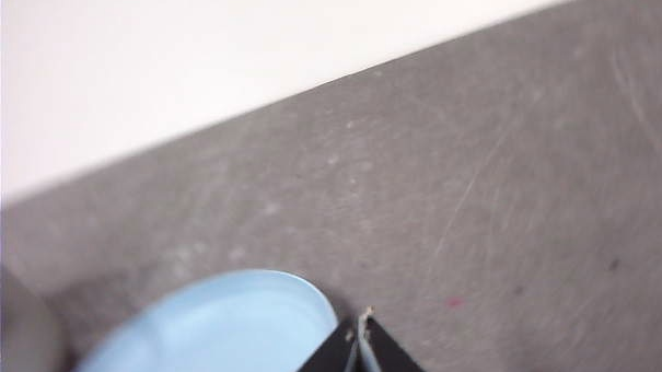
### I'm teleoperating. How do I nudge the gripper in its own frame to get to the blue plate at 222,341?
0.094 meters to the left, 0.121 meters down, 0.176 meters forward

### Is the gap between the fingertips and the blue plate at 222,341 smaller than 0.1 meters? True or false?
False

